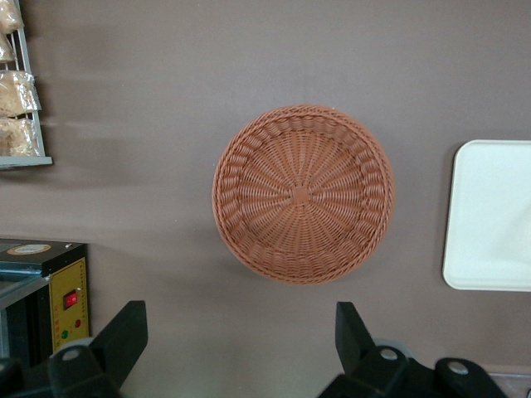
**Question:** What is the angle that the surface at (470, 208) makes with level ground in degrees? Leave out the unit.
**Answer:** 0

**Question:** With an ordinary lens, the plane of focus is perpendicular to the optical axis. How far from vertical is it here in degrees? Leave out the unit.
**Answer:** 82

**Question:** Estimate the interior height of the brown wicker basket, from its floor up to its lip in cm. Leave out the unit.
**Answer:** 5

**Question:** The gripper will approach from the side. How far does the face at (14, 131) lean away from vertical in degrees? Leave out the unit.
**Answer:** 76

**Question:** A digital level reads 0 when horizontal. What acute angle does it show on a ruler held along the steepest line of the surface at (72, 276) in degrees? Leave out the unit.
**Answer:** 89

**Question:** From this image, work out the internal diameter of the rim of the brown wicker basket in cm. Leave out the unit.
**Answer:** 28

